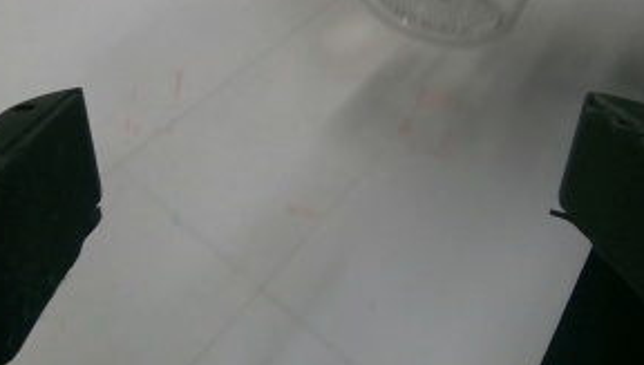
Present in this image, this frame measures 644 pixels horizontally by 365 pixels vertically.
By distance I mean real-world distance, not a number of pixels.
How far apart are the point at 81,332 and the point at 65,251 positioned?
0.441 ft

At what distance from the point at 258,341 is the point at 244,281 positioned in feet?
0.085

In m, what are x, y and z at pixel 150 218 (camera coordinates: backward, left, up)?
(-0.218, 0.078, -0.016)

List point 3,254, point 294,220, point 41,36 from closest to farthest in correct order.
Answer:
point 3,254, point 294,220, point 41,36

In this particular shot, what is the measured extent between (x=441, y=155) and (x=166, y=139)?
0.473ft

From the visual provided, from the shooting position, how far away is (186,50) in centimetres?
28.0

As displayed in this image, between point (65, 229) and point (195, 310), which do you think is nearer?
point (65, 229)

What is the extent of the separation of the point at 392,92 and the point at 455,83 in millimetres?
42

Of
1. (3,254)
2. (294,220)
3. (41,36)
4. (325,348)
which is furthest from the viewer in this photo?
(41,36)

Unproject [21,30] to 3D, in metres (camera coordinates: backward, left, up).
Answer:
(-0.271, 0.177, 0.089)

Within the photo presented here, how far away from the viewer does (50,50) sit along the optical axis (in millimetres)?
265

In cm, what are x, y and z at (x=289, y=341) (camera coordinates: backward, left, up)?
(-19.8, 1.3, -6.3)

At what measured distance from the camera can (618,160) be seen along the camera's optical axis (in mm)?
62

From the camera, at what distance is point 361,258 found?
22.2cm

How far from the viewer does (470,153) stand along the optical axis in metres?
0.266

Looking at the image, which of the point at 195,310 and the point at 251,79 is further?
the point at 251,79

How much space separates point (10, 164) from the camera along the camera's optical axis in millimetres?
63

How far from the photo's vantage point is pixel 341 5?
32.3cm

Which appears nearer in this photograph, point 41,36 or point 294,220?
point 294,220

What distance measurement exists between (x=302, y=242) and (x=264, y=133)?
0.065 metres

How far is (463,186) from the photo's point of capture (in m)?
0.253

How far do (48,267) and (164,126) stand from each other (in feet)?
0.609

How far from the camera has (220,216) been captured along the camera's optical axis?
224 mm
